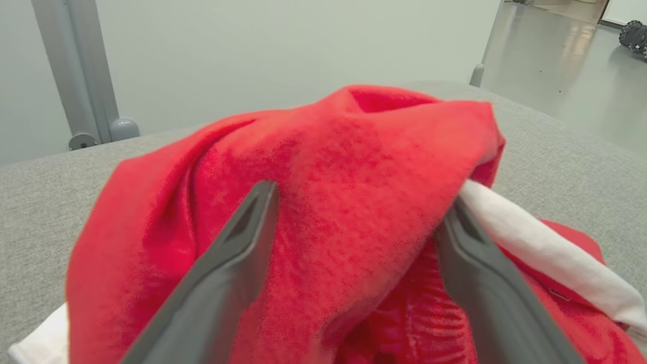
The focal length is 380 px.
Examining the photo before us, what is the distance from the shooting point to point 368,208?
3.54 inches

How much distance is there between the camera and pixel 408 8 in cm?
81.1

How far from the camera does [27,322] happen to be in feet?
0.58

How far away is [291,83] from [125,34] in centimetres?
30.5

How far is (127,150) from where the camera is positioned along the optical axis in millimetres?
326

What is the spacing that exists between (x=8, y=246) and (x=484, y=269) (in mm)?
254

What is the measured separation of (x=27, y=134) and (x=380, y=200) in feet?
2.07

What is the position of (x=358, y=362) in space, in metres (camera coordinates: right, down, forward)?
(0.011, 0.052, 0.109)

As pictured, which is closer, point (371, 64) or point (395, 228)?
point (395, 228)

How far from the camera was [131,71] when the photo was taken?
1.918 feet

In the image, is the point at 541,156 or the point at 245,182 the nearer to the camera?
the point at 245,182

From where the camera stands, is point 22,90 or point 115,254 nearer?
point 115,254

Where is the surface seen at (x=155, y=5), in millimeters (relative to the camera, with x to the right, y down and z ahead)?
(-246, -262, 552)

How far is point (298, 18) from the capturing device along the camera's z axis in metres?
0.69

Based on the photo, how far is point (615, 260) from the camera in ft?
0.84

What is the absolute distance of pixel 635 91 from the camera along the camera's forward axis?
2.08 metres

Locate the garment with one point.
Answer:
[350, 170]

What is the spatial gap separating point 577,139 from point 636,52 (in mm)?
3178
